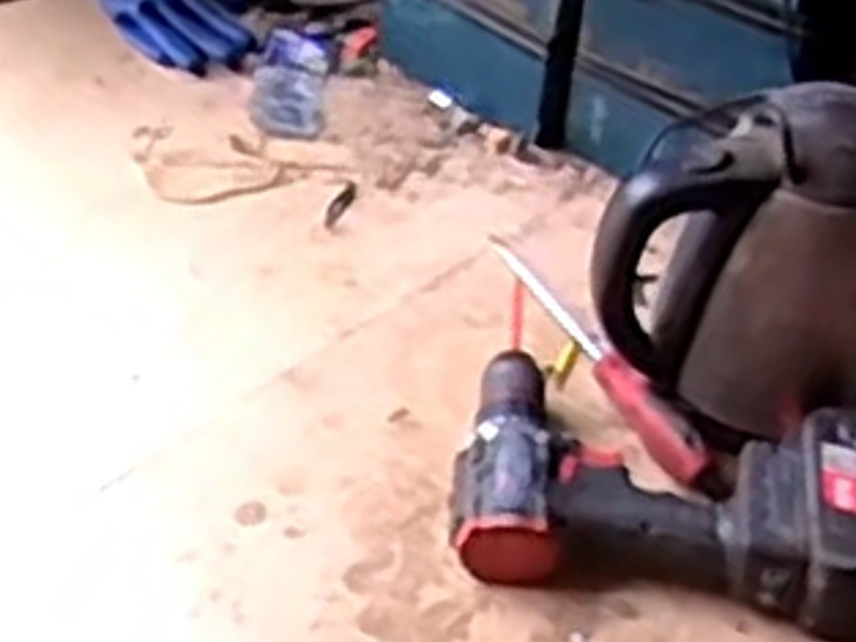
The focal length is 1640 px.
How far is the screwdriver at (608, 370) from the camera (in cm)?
104.2
